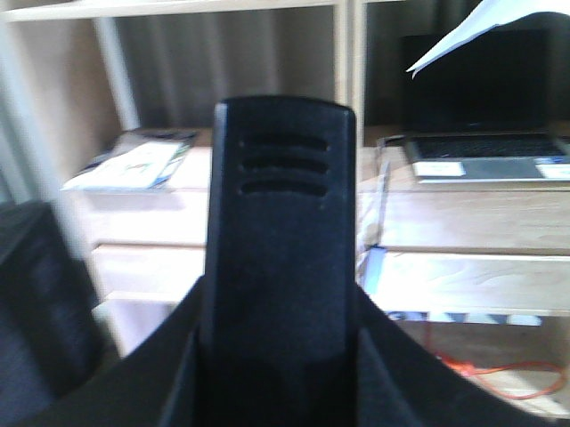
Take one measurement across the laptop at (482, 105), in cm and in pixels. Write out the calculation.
True size ≈ 30.6 cm
Edge pixels: (403, 107), (546, 104)
Apparent size = √((546 − 403)² + (107 − 104)²) = 143 px
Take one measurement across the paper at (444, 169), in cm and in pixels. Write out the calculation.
True size ≈ 9.3 cm
Edge pixels: (413, 169), (464, 169)
Apparent size = 464 − 413 = 51 px
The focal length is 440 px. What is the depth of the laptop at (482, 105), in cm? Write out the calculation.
Distance from the camera = focal length × true size ÷ apparent size = 440 × 30.6 ÷ 143 = 94.2 cm
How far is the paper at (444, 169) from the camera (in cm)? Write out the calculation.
Distance from the camera = focal length × true size ÷ apparent size = 440 × 9.3 ÷ 51 = 80.2 cm
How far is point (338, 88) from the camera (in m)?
0.77
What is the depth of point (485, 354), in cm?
124.8
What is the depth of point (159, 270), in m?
1.02
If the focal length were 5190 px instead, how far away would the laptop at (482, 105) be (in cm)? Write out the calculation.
Distance from the camera = focal length × true size ÷ apparent size = 5190 × 30.6 ÷ 143 = 1110.6 cm
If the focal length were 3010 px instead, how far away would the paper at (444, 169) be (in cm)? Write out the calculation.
Distance from the camera = focal length × true size ÷ apparent size = 3010 × 9.3 ÷ 51 = 548.9 cm
